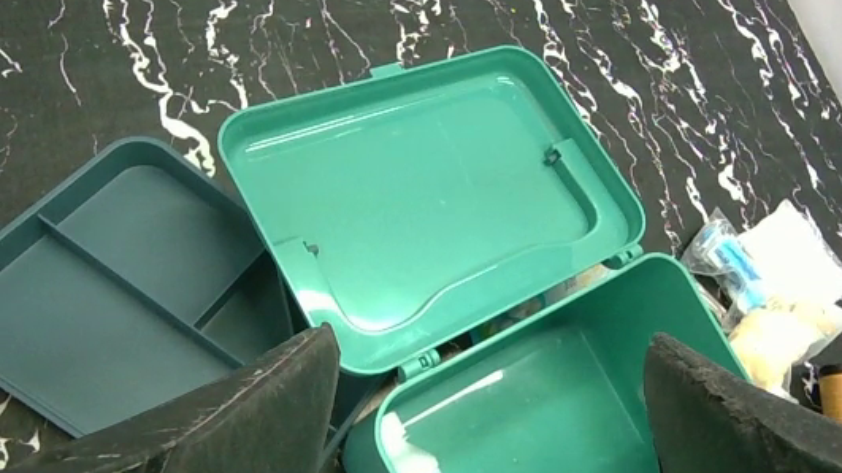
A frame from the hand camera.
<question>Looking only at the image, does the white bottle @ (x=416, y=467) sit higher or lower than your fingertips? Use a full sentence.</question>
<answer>The white bottle @ (x=416, y=467) is lower in the image.</answer>
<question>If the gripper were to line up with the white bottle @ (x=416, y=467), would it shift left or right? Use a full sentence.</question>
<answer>Relative to the gripper, the white bottle @ (x=416, y=467) is on the left.</answer>
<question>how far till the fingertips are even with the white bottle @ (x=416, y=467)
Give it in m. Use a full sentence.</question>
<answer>The along-axis distance from the fingertips to the white bottle @ (x=416, y=467) works out to 0.061 metres.</answer>
